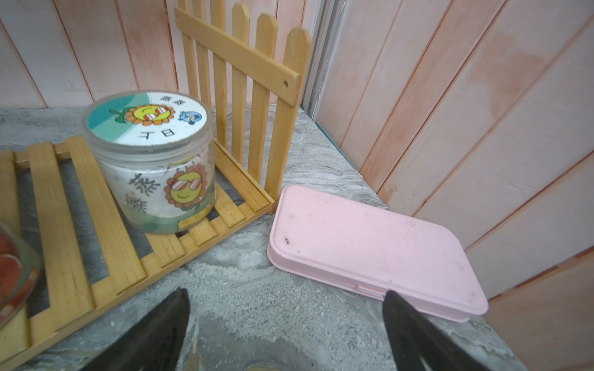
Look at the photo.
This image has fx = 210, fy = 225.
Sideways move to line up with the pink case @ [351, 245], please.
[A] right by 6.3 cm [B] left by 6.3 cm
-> A
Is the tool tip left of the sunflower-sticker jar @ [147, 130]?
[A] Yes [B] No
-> B
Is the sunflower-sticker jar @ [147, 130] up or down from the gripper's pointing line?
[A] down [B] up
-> B
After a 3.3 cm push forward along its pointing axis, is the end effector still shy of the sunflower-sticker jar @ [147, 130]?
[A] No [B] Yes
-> B
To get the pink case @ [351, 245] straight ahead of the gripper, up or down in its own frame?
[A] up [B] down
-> B
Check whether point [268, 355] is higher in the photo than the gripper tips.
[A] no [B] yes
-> A
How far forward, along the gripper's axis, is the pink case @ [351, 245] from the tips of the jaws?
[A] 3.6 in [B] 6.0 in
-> A
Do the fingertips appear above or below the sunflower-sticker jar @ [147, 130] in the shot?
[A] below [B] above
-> A
